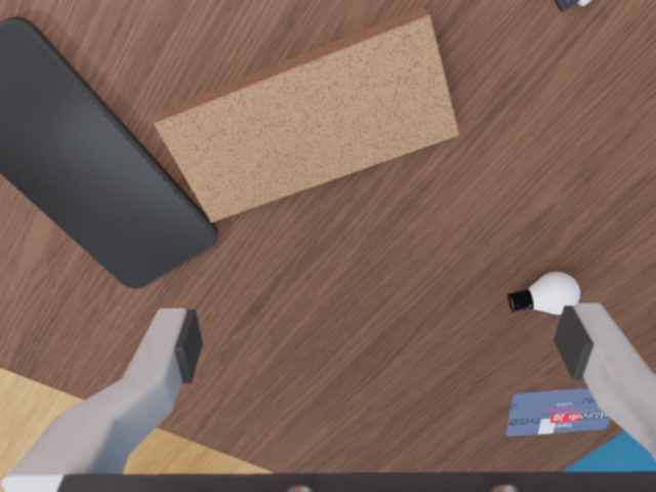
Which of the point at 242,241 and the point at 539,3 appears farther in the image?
the point at 242,241

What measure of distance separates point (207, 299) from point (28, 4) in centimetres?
19.7

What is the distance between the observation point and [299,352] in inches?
15.54

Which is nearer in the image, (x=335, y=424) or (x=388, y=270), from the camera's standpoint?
(x=388, y=270)

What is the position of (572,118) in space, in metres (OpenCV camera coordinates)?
(0.138, -0.072, 0.301)

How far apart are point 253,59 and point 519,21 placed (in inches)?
5.41

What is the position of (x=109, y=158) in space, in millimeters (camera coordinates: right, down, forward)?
(-122, -49, 296)

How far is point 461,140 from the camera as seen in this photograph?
1.005 feet

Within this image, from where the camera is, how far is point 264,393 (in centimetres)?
41.8

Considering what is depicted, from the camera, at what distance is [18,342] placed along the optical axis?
380 mm

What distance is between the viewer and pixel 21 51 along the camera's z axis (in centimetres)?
26.3

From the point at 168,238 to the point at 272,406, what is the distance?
0.576 feet

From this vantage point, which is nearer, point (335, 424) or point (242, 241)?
point (242, 241)

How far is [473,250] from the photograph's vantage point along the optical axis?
1.146 ft

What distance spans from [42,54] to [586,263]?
1.138 feet

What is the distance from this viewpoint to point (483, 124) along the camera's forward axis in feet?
0.988

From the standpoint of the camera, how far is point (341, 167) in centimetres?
28.8
